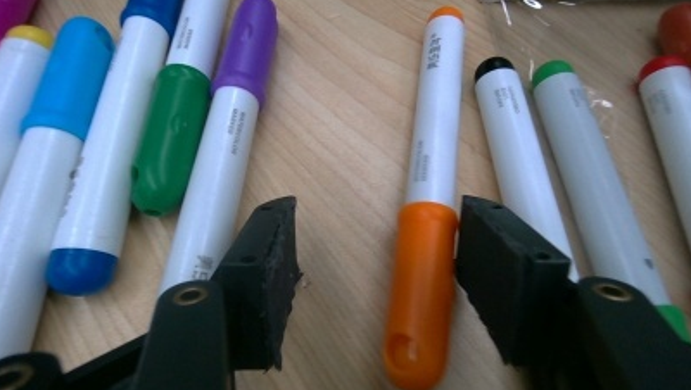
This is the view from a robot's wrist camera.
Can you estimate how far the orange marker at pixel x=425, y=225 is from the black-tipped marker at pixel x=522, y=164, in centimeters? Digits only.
4.1
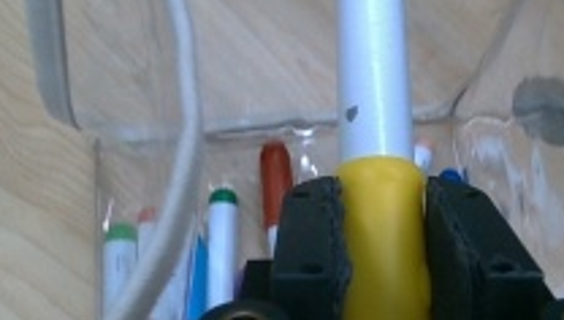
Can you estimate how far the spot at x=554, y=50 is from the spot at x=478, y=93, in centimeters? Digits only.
7.8
